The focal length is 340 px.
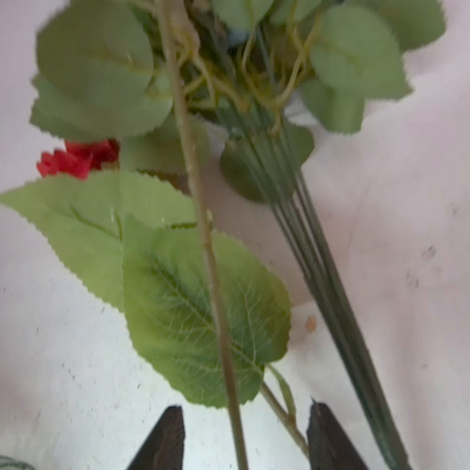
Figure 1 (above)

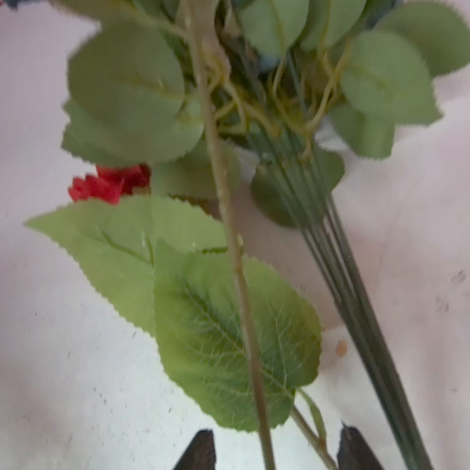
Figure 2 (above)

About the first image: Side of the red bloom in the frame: left.
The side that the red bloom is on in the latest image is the left.
